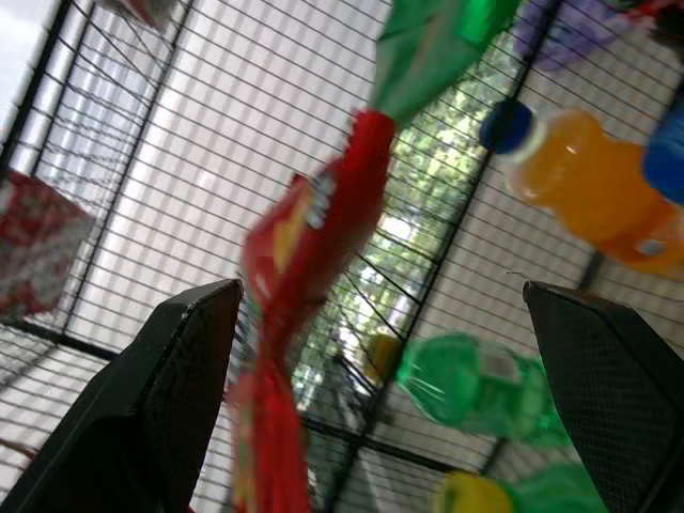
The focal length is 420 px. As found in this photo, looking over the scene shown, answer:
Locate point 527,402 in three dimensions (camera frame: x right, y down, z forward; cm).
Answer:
(11.5, 9.0, 26.2)

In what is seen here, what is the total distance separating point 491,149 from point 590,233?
0.275 ft

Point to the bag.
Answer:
(310, 230)

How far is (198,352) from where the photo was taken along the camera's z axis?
0.075 metres

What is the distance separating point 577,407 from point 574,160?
0.604 feet

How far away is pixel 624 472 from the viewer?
6.7 cm

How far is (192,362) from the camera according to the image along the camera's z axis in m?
0.073

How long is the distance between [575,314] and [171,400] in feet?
0.245

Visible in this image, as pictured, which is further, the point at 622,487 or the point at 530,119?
the point at 530,119

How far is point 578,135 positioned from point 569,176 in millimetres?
22

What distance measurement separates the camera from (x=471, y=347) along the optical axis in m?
0.266

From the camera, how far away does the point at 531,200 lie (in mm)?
250

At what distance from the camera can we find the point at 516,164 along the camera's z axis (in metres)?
0.240

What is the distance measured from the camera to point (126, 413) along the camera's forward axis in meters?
0.057

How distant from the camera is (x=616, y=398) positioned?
0.068 metres

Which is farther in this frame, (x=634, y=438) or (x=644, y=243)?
(x=644, y=243)

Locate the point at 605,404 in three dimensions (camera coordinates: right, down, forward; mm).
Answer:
(45, 25, 71)
